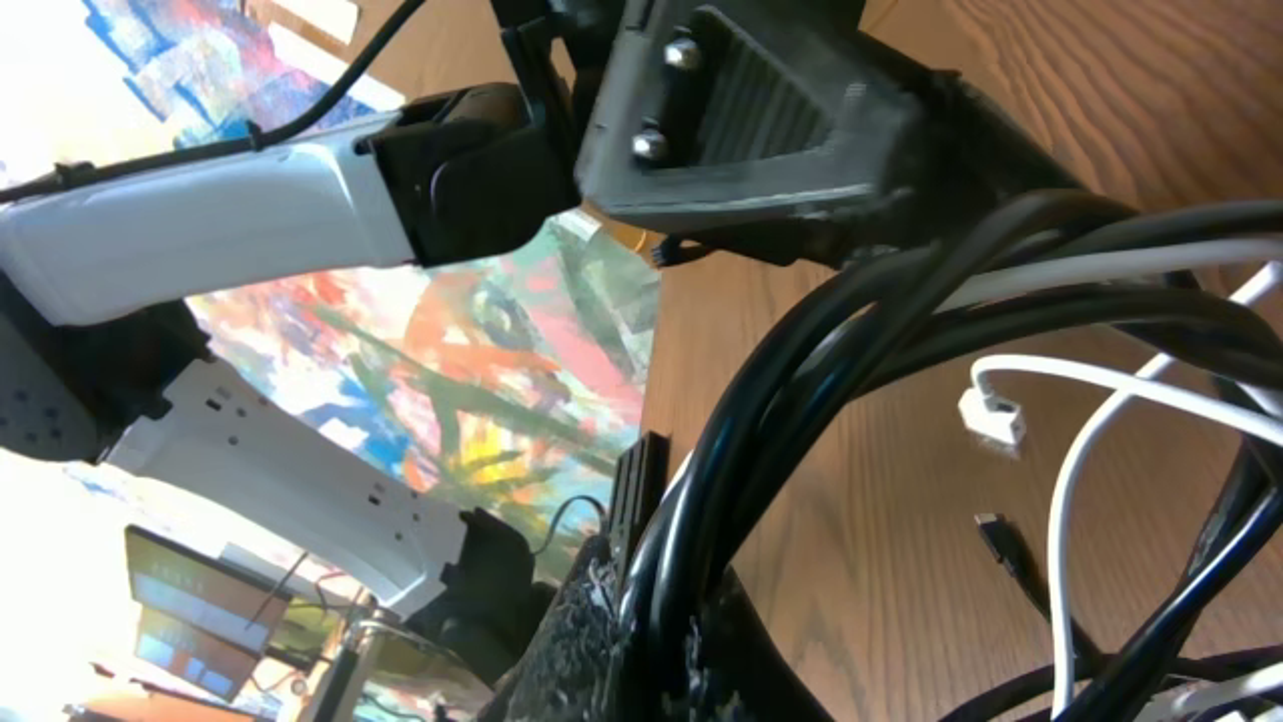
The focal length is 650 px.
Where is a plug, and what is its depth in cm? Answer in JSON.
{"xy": [991, 414], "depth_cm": 31.9}
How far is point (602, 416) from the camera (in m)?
1.20
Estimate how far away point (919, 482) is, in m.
0.34
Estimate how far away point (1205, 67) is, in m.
0.31
